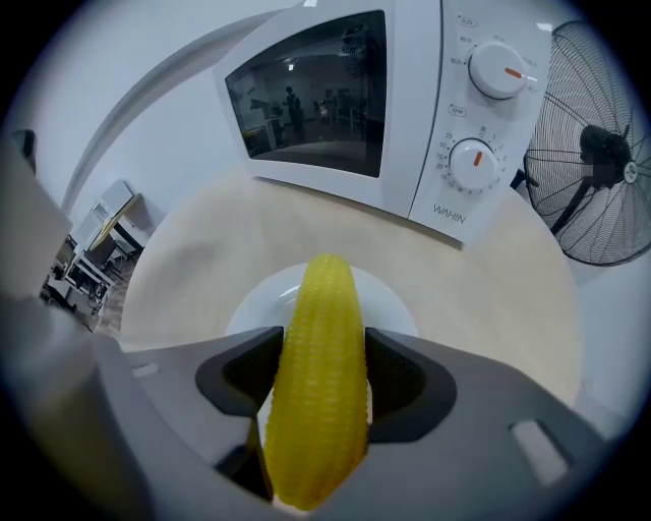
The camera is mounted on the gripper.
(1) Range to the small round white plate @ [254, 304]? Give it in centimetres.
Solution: 13.3 cm.
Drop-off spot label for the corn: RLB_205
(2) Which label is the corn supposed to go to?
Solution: RLB_205
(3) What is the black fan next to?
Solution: The white microwave
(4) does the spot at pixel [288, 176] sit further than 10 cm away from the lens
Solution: Yep.
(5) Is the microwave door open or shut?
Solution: The microwave door is shut.
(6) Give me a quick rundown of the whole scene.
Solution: A gripper is holding a yellow ear of corn over a white plate on a round, light-coloured table. A white microwave with two dials sits at the back of the table, with a black fan to its right. Some furniture is visible in the background on the left.
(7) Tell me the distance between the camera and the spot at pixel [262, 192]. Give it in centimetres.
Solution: 28.0 cm.
